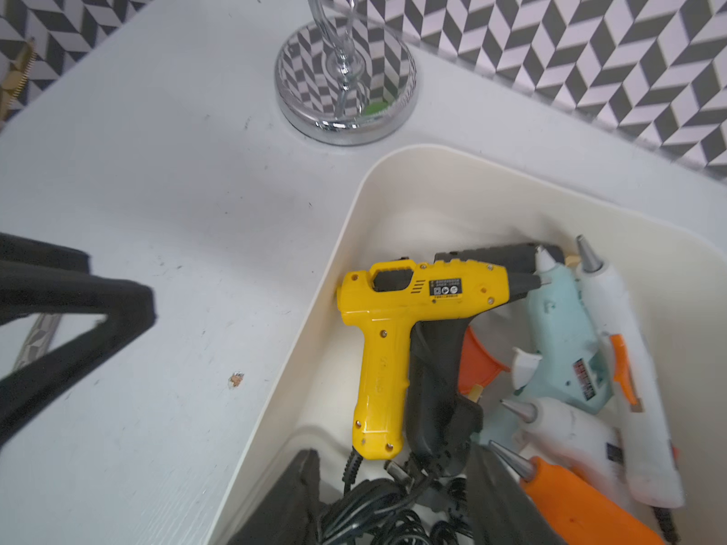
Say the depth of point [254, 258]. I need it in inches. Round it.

10 inches

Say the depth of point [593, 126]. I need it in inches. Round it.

14 inches

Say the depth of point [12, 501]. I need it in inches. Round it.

8 inches

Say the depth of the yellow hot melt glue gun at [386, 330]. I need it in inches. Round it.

8 inches

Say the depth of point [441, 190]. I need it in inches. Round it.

10 inches

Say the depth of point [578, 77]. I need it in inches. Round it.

13 inches

